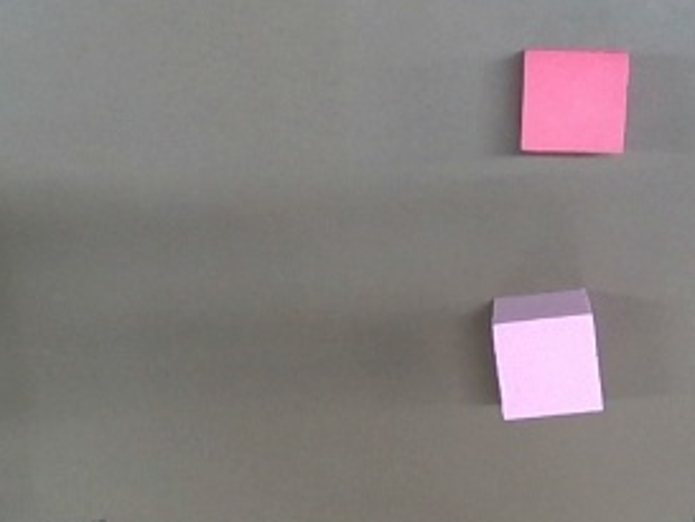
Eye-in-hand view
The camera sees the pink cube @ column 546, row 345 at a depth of 58.8 centimetres.
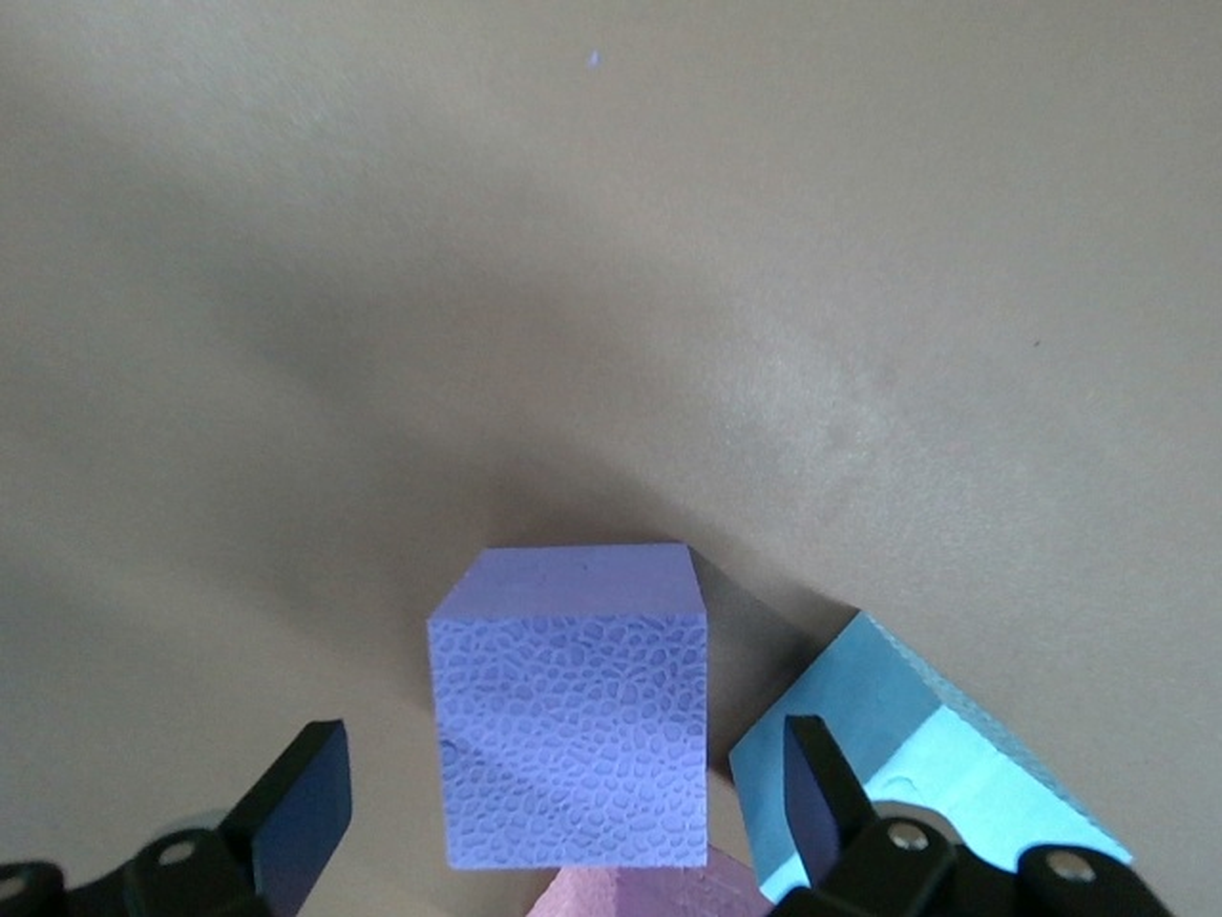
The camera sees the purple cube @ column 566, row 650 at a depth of 16.0 centimetres.
